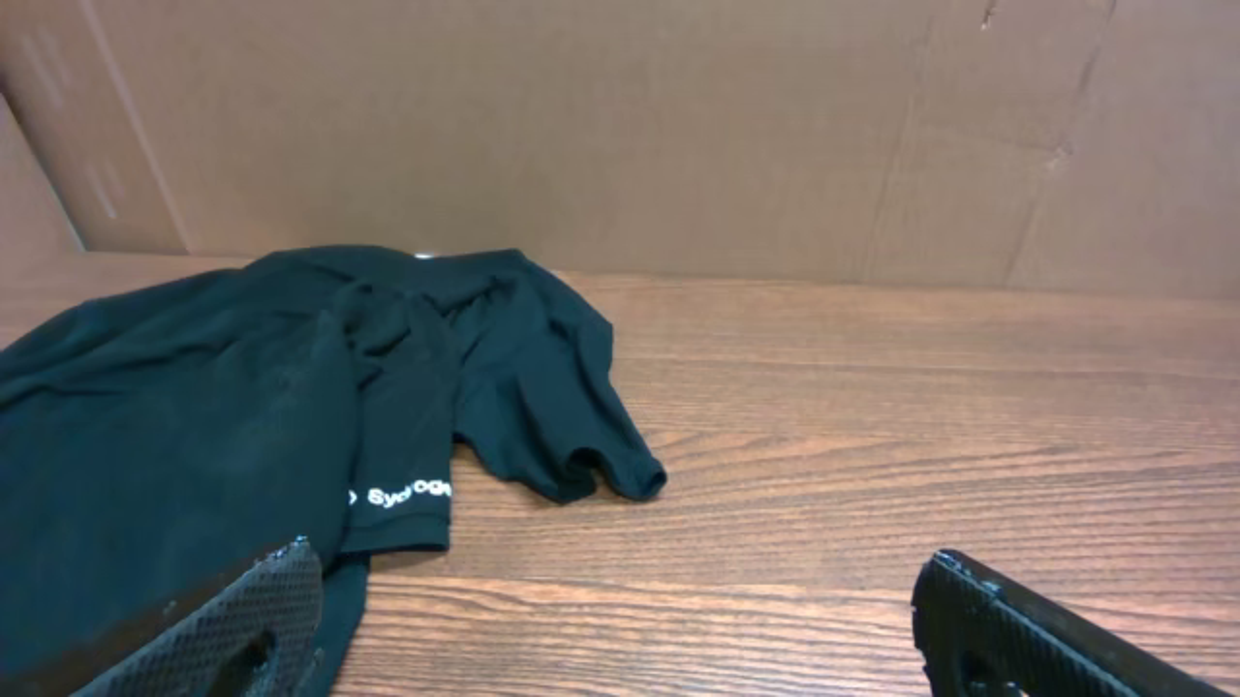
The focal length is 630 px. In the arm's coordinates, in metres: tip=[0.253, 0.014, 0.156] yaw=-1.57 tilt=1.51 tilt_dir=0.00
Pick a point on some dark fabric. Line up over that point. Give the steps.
Dark fabric: pixel (239, 405)
Going straight down, the gripper lands: below the image
Offset right in the image: about -0.225 m
Offset up in the image: about 0.245 m
Image right, in the arm's axes = (cos(yaw), sin(yaw)) = (cos(-1.57), sin(-1.57)) = (0.001, -1.000)
Image up, in the arm's axes = (-sin(yaw), cos(yaw)) = (1.000, 0.001)
Move = offset right * image right + offset up * image up = -0.225 * (0.001, -1.000) + 0.245 * (1.000, 0.001) = (0.245, 0.225) m
Goal = tip + move = (0.253, 0.014) + (0.245, 0.225) = (0.498, 0.239) m
Distance to move = sqrt(0.245^2 + 0.225^2) = 0.333 m
Lined up before the move (within 0.02 m)? 0.333 >= 0.02, so no
